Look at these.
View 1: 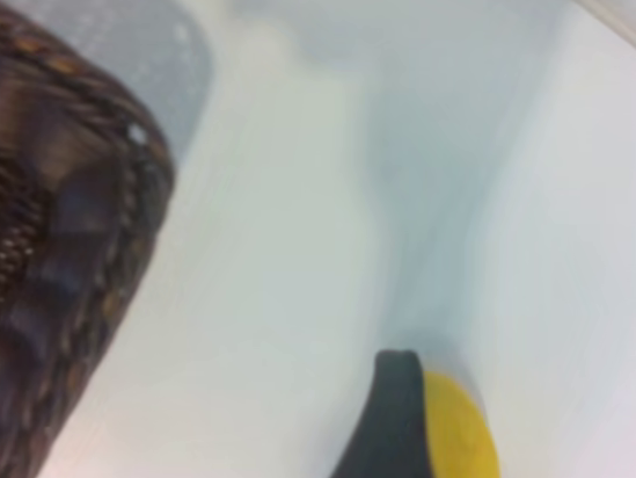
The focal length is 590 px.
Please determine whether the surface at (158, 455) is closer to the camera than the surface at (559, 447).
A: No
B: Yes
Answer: B
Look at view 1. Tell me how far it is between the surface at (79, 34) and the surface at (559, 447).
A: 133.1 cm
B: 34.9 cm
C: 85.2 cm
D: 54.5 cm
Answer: B
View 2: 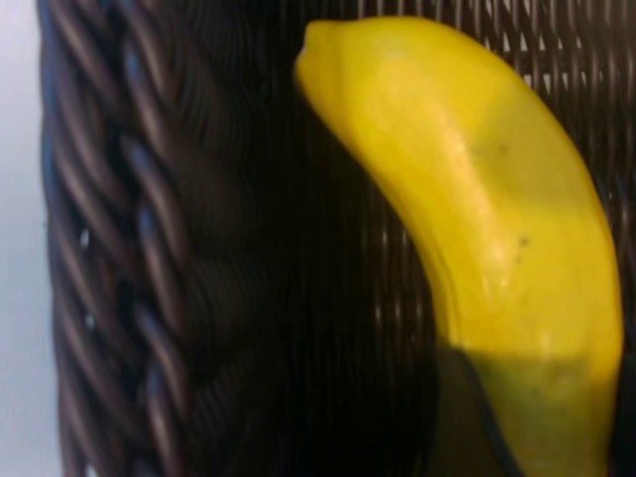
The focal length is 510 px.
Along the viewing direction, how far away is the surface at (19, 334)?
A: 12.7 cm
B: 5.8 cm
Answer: A
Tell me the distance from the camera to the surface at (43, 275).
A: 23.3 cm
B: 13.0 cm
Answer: B
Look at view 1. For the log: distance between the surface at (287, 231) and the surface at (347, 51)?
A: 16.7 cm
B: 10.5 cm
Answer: B
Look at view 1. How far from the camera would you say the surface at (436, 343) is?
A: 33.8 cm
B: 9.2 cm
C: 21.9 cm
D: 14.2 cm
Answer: A
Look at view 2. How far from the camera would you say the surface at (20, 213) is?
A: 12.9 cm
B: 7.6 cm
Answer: A
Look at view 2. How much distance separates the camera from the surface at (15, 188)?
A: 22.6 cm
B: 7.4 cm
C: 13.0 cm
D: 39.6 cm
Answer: C
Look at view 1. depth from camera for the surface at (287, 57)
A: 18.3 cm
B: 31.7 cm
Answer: B
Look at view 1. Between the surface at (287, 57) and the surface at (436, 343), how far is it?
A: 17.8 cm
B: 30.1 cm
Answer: A
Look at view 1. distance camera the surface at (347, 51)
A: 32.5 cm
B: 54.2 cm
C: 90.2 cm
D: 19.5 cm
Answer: A
